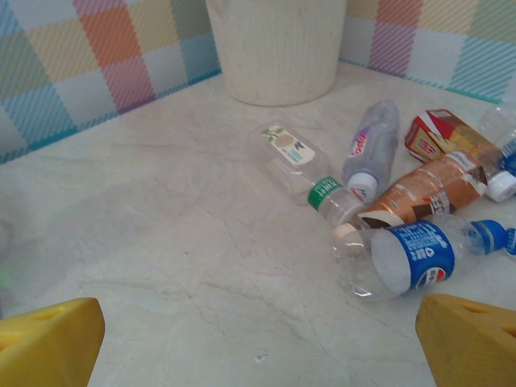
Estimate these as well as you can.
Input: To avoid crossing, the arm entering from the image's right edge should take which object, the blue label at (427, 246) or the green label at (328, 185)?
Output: the blue label
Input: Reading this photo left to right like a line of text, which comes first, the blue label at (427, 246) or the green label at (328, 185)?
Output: the green label
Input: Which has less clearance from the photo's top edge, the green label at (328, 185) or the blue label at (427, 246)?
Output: the green label
